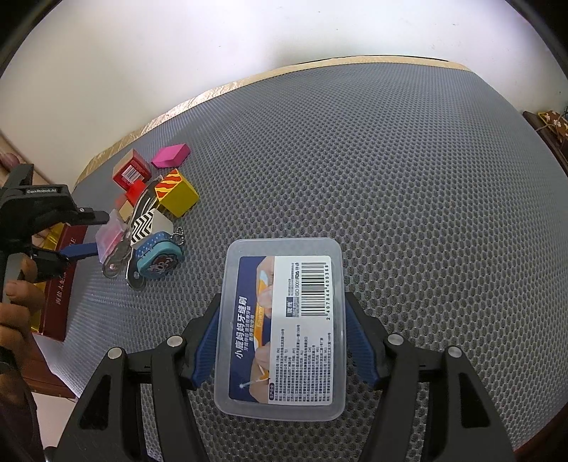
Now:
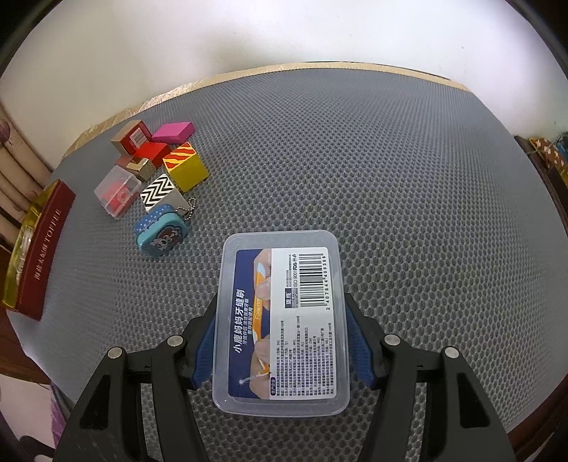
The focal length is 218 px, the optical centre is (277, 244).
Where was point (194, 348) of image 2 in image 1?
on the gripper
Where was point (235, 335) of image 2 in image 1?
moved
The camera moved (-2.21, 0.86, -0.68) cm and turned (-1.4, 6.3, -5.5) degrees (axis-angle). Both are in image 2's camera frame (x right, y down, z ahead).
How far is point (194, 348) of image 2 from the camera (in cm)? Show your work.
Same point in image 1: it moves with the camera, so can't triangulate
Depth by eye: about 7.4 cm
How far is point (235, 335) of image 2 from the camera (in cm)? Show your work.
Same point in image 1: it moved, so can't triangulate
Depth by eye: about 9.3 cm
